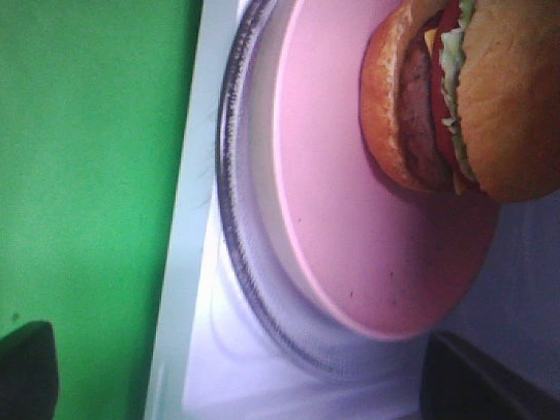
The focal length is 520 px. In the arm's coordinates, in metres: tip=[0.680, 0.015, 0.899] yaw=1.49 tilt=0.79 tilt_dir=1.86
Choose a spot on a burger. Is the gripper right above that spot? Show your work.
Burger: pixel (469, 80)
Where the gripper would land: (26, 280)
Gap right in the image ≈ 0.151 m
Gap up in the image ≈ 0.085 m
Image right, in the arm's axes = (cos(yaw), sin(yaw)) = (cos(1.49), sin(1.49)) = (0.081, 0.997)
Image up, in the arm's axes = (-sin(yaw), cos(yaw)) = (-0.997, 0.081)
Move = gap right × image right + gap up × image up = 0.151 × (0.081, 0.997) + 0.085 × (-0.997, 0.081) = (-0.073, 0.157) m
New position = tip + move = (0.680, 0.015) + (-0.073, 0.157) = (0.607, 0.172) m
Distance to move = √((-0.073)² + 0.157²) = 0.173 m
Lined up (within 0.02 m)? 0.173 ≥ 0.02, so no
